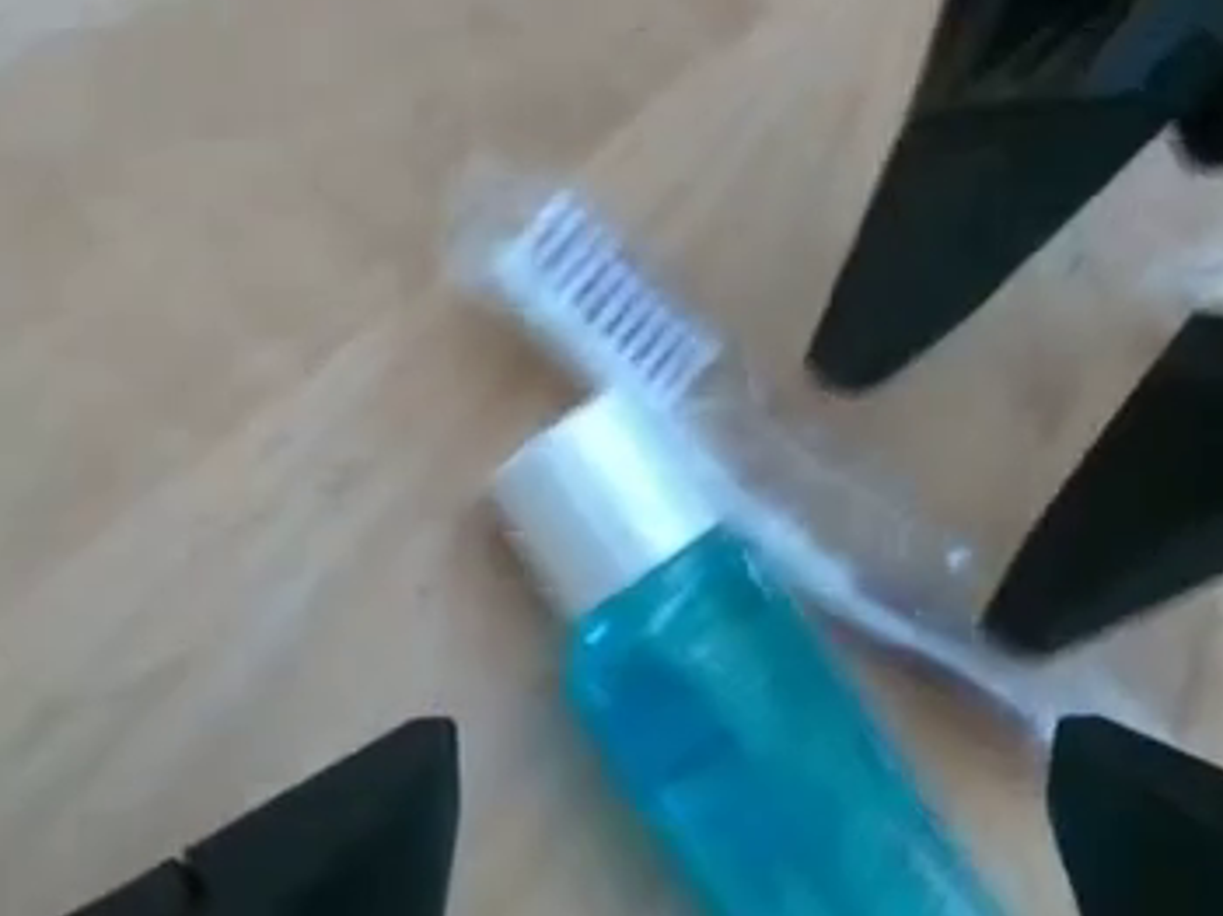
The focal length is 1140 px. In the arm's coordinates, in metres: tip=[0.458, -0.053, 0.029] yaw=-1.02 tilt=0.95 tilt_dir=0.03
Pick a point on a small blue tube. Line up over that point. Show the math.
Small blue tube: pixel (794, 809)
Spot straight below the gripper: (581, 812)
Gap right in the picture ≈ 0.017 m
Gap up in the picture ≈ 0.000 m
Picture right, in the arm's axes = (cos(yaw), sin(yaw)) = (cos(-1.02), sin(-1.02)) = (0.523, -0.852)
Picture up, in the arm's axes = (-sin(yaw), cos(yaw)) = (0.852, 0.523)
Move = gap right · picture right + gap up · picture up = 0.017 · (0.523, -0.852) + 0.000 · (0.852, 0.523) = (0.009, -0.014) m
New position = tip + move = (0.458, -0.053) + (0.009, -0.014) = (0.467, -0.067) m
Length of the move = √(0.009² + (-0.014)²) = 0.017 m
Lined up before the move (within 0.02 m)? 0.017 < 0.02, so yes
